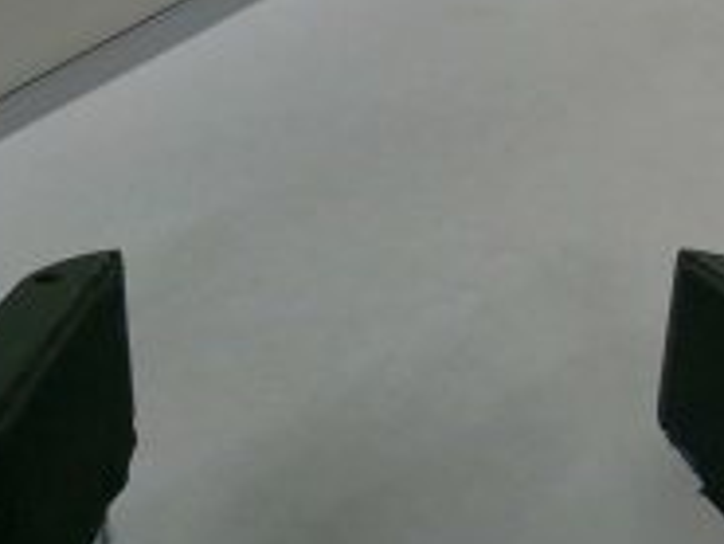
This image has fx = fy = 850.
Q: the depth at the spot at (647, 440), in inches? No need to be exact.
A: 5 in
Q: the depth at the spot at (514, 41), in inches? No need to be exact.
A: 6 in
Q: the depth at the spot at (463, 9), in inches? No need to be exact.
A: 6 in
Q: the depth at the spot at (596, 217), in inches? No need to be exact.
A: 6 in
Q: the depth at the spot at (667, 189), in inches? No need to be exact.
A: 6 in
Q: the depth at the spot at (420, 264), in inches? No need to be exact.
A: 6 in
